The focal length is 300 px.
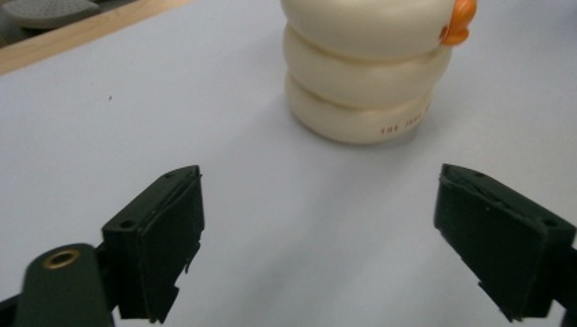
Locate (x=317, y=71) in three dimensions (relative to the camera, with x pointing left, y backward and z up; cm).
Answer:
(-1.6, -16.0, 5.0)

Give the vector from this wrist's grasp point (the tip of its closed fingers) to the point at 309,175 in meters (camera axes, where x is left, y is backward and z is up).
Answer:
(-0.004, -0.078, 0.000)

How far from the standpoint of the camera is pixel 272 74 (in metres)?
0.25

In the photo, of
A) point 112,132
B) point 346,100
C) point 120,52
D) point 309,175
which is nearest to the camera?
point 346,100

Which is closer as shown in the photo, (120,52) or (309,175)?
(309,175)

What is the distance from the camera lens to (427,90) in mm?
188

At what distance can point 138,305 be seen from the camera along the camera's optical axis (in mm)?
67

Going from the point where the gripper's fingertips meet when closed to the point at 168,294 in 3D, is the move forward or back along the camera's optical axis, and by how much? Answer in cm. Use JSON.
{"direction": "back", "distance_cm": 3.9}

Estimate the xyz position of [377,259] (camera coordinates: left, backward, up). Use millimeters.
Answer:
(-48, -158, -51)

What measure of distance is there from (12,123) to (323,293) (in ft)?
0.85

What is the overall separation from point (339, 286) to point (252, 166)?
0.09m

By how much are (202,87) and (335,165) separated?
5.10 inches

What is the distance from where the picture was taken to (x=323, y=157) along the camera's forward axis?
19.9 centimetres

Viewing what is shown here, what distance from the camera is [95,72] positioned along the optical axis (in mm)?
258

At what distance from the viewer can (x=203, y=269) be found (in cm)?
15.8

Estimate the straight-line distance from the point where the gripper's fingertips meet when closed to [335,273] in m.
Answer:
0.07

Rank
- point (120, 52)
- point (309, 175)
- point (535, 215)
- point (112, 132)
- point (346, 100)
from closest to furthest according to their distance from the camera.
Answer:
point (535, 215) → point (346, 100) → point (309, 175) → point (112, 132) → point (120, 52)

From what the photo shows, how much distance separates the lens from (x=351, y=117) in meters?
0.18

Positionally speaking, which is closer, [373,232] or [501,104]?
[373,232]

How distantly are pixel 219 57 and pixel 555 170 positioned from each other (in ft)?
0.87

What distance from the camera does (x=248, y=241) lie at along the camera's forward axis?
0.17m

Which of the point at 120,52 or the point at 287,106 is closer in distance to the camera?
the point at 287,106

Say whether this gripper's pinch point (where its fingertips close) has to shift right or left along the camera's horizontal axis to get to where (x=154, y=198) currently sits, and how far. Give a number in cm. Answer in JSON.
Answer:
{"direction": "left", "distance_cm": 4.4}

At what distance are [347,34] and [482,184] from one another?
89 millimetres

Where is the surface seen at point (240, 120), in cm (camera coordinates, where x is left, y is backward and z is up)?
(3.6, -22.0, 3.2)

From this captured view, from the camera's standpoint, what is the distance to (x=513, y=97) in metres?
0.23

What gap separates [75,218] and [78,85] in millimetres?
134
